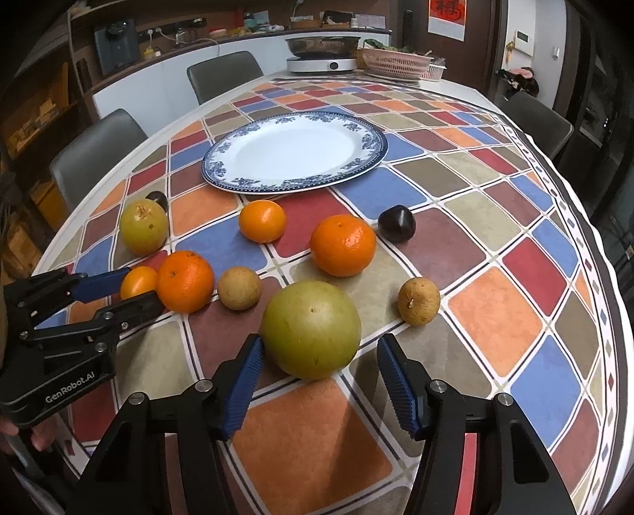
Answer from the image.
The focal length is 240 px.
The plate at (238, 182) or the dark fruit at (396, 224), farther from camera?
The plate.
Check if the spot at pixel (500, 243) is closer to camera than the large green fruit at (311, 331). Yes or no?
No.
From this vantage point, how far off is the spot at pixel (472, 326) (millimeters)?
Around 135 mm.
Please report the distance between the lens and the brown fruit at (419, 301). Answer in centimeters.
Around 12.4 cm.
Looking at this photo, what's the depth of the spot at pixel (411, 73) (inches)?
Around 20.6 in.
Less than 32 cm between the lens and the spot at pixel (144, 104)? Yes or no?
No.
